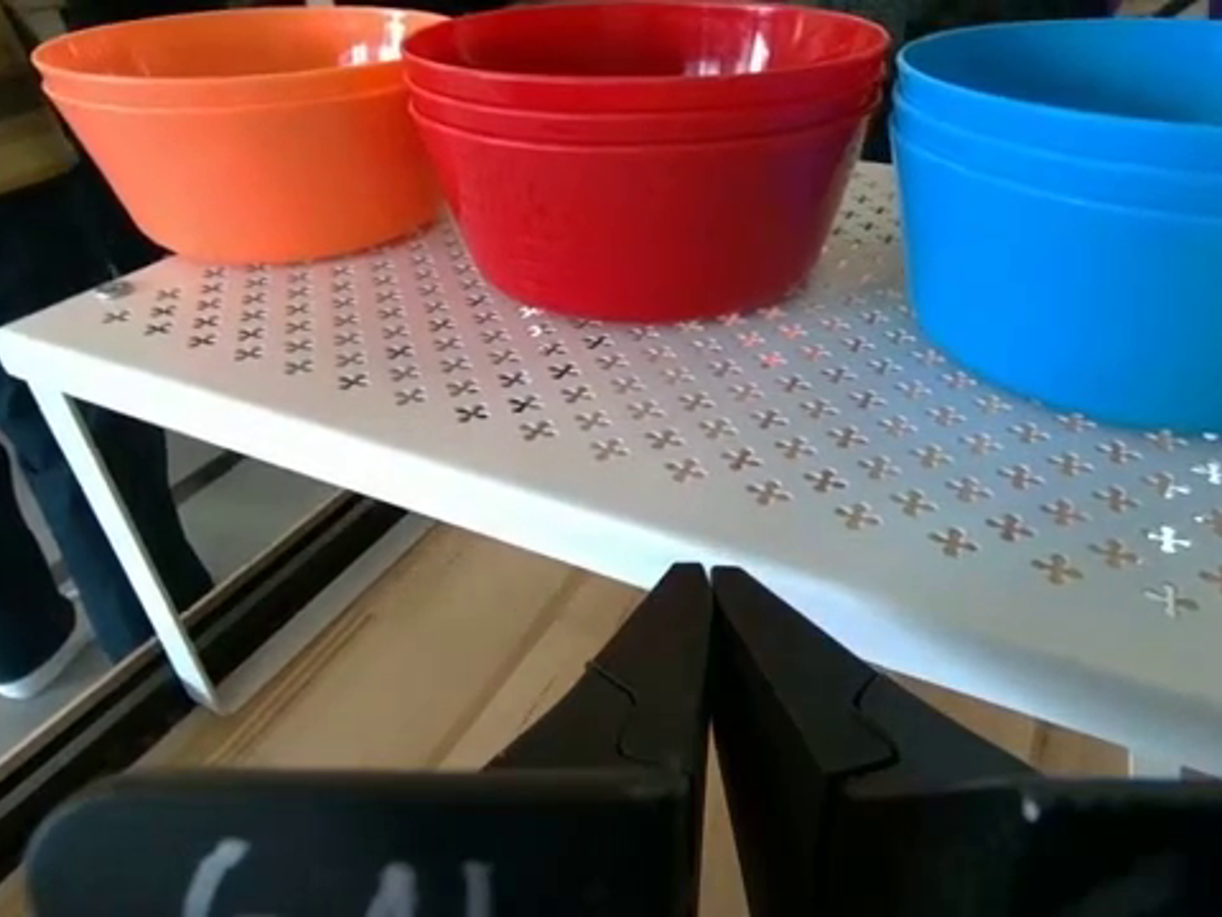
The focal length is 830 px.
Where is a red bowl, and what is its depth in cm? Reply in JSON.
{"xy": [625, 233], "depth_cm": 18.6}
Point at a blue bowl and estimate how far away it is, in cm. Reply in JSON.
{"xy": [1162, 319], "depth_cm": 15.0}
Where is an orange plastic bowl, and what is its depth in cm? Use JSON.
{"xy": [258, 182], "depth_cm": 22.1}
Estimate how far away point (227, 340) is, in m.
0.206
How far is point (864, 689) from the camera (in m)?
0.072
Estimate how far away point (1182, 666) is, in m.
0.119
